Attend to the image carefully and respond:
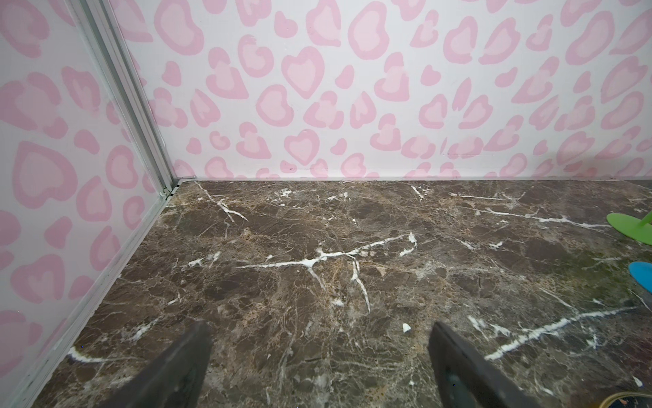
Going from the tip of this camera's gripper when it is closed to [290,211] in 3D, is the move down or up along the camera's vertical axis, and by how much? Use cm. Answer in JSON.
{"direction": "up", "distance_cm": 3.8}

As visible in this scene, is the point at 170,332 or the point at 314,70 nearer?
the point at 170,332

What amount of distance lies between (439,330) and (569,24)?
1.887 feet

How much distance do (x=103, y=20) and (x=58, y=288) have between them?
0.351m

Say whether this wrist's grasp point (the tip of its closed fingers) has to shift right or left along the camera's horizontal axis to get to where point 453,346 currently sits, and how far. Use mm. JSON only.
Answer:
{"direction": "right", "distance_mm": 47}

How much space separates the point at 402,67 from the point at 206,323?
1.548 ft

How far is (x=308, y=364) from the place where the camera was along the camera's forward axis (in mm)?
237

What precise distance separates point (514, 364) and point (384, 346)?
13.7 cm

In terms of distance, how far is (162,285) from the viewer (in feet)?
0.975

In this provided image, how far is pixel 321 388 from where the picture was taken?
0.731 feet

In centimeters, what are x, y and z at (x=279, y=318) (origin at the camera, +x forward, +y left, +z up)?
(27.1, 4.4, -12.7)

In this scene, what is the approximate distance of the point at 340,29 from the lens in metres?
0.367

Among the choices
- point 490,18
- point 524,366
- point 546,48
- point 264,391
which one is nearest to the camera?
point 264,391

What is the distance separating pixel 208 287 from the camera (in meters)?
0.297

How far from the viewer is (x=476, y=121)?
46.7 cm

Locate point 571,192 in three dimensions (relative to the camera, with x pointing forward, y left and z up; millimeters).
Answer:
(478, -534, 23)

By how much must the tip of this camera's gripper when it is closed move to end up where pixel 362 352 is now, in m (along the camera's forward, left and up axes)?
(0.153, -0.050, -0.099)

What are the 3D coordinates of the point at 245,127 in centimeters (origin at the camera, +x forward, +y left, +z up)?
(44.9, 14.1, 14.1)

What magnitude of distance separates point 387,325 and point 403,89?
0.377m

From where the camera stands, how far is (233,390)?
22.0cm

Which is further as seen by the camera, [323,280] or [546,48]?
[546,48]

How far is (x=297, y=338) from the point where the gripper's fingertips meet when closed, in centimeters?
18.5

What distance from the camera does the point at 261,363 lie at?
9.31 inches

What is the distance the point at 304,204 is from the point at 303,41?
0.255 metres

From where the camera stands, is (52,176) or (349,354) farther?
(52,176)

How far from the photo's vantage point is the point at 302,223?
38.9cm

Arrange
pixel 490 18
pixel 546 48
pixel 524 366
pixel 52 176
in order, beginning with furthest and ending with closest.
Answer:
1. pixel 546 48
2. pixel 490 18
3. pixel 52 176
4. pixel 524 366
